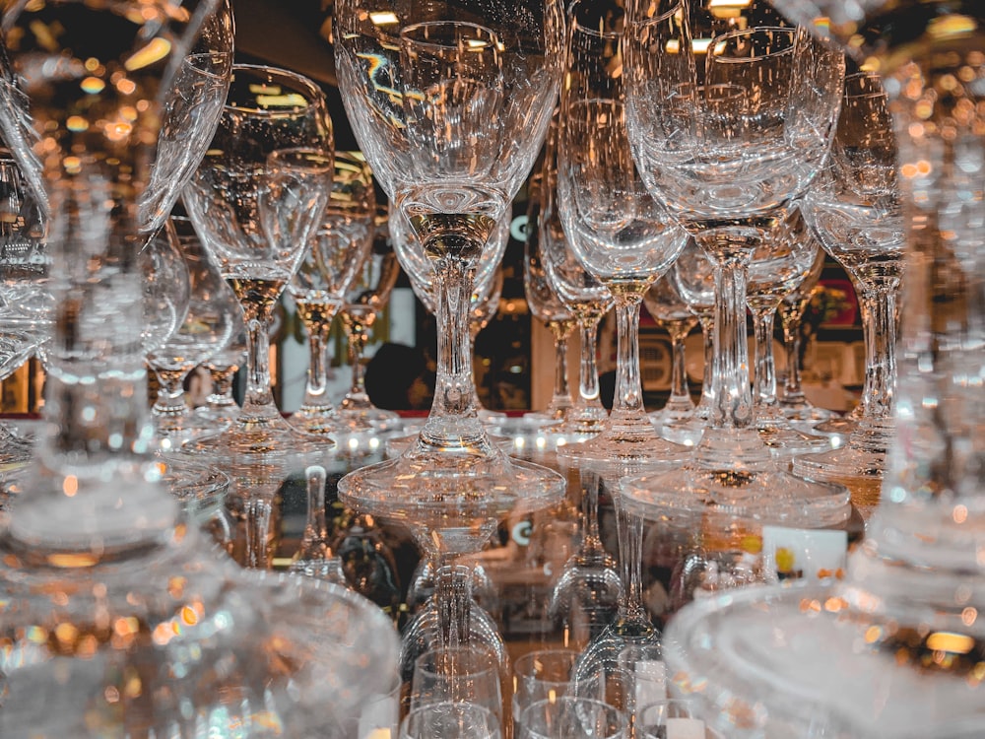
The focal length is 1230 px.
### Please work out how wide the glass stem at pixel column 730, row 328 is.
10 millimetres

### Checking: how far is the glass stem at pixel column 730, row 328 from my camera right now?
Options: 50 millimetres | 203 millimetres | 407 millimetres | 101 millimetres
407 millimetres

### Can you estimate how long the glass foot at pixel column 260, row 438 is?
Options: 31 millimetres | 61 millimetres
61 millimetres

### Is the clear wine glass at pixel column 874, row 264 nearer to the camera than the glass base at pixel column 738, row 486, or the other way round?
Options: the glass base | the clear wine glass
the glass base

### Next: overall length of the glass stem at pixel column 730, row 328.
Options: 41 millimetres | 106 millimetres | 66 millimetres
66 millimetres

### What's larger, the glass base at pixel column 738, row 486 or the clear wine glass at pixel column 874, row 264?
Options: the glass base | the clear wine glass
the clear wine glass

